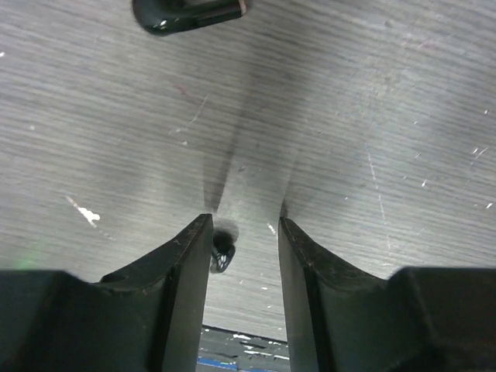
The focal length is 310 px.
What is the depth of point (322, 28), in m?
0.096
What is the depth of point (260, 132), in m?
0.122
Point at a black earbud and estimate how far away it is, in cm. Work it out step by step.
Location: (163, 17)
Edge pixels: (136, 17), (239, 17)
Apparent size = 239 - 136 = 103 px
True size: about 3.1 cm
Depth = focal length * true size / apparent size = 310 * 3.1 / 103 = 9.3 cm
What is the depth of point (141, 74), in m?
0.110
